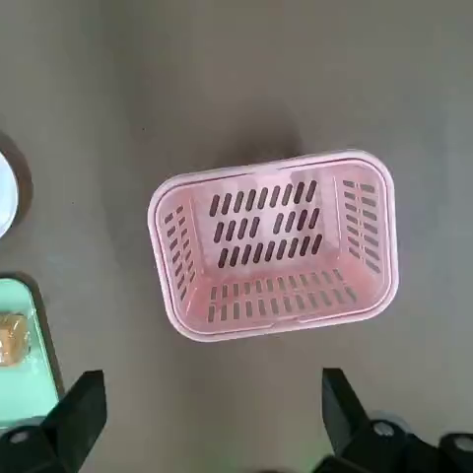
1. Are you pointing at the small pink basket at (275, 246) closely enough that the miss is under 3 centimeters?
Nope.
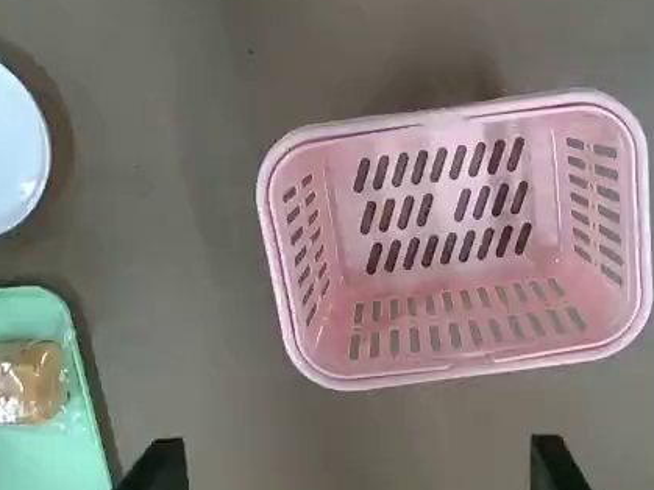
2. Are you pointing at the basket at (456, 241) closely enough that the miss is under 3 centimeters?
Nope.
